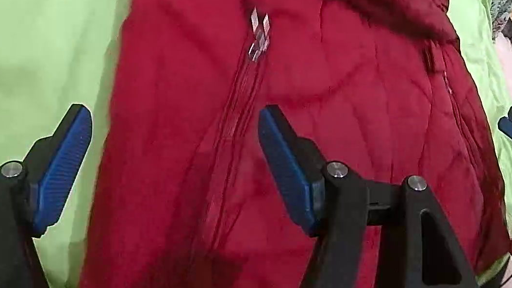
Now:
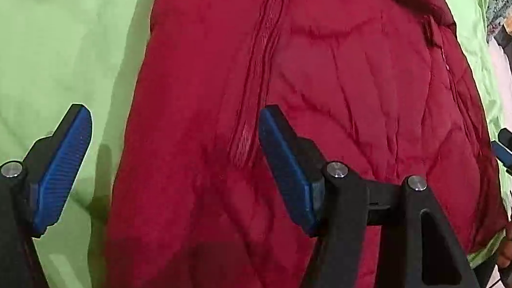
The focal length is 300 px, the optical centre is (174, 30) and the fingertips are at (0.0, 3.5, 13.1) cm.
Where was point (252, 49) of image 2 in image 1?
[222, 127]
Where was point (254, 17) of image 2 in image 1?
[225, 92]
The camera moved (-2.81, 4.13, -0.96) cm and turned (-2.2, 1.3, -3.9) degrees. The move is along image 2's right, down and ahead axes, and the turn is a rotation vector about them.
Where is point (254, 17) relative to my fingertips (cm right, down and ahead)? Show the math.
Same point in image 1: (225, 92)
Lens distortion: small
With the camera's turn undone = (225, 92) rotated by (2.2, -1.3, 3.9) degrees = (214, 83)
Disparity in y = 83 - 17 = 66 px
Pixels from centre = 83 - 30 = 53 px
Depth = (focal length * move down - pixels from centre * move ahead) / disparity = (300 * 4.13 - 53 * (-0.96)) / 66 = (1239 - (-50.88)) / 66 = 1289.88 / 66 = 19.5 cm
Right of the camera = (x - centre x) * depth / focal length = (254 - 174) * 19.5 / 300 = 5.2 cm
Down from the camera = (y - centre y) * depth / focal length = (17 - 30) * 19.5 / 300 = -0.8 cm
Offset = (right, down, depth) - fingertips = (5.2, -0.8, 19.5) - (0.0, 3.5, 13.1) = (5.2, -4.3, 6.4) cm
Between the fingers? no
